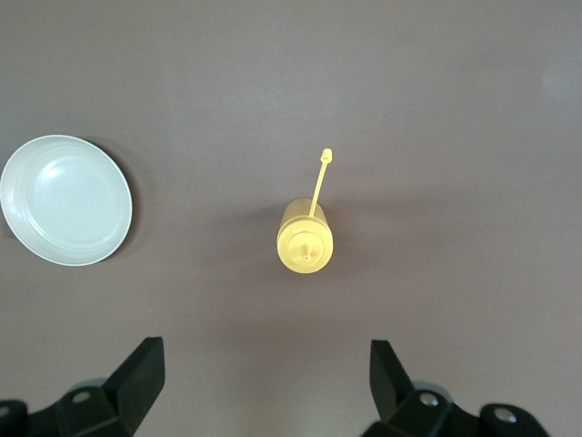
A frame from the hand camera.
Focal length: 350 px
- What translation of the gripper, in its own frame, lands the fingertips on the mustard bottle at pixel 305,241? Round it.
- Go 0.03 metres right, 0.01 metres up and 0.22 metres forward.
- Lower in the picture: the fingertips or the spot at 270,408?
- The spot at 270,408 is lower in the picture.
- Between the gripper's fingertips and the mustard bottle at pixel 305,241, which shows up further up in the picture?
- In the picture, the mustard bottle at pixel 305,241 appears further up.
